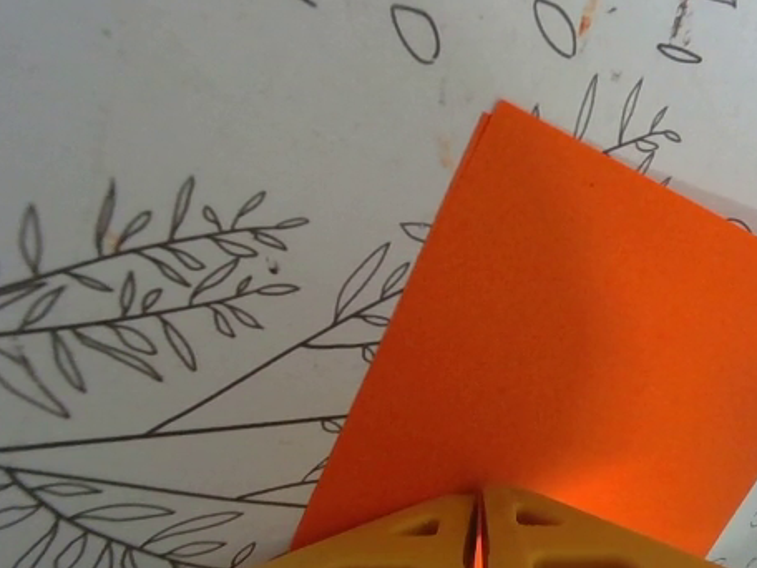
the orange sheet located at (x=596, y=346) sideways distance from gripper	1.7 centimetres right
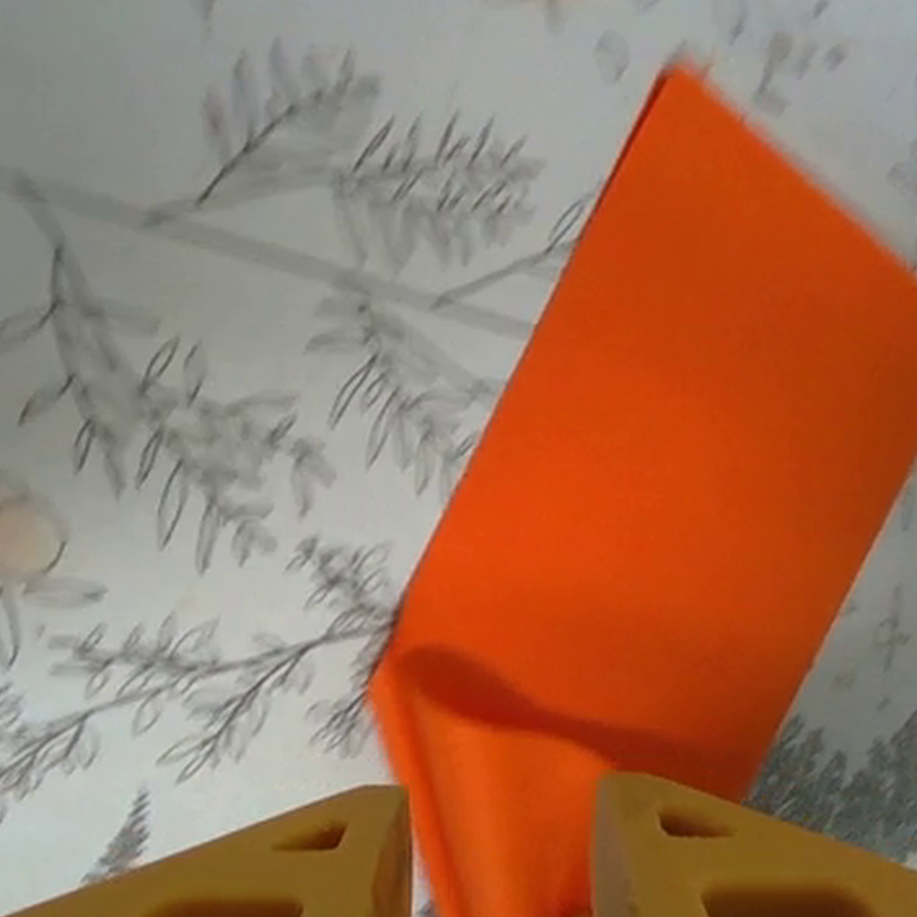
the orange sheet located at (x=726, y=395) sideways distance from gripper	4.0 centimetres right
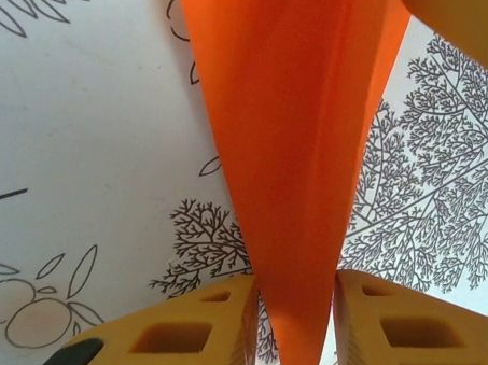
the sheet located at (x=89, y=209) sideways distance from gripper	3.7 centimetres left
